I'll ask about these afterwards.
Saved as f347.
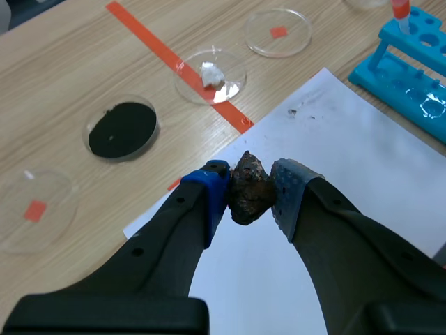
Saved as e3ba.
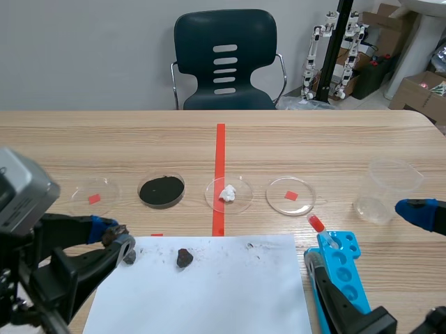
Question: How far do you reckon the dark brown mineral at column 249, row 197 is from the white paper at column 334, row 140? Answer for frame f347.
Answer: 197 mm

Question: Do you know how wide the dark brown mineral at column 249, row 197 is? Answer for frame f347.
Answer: 25 mm

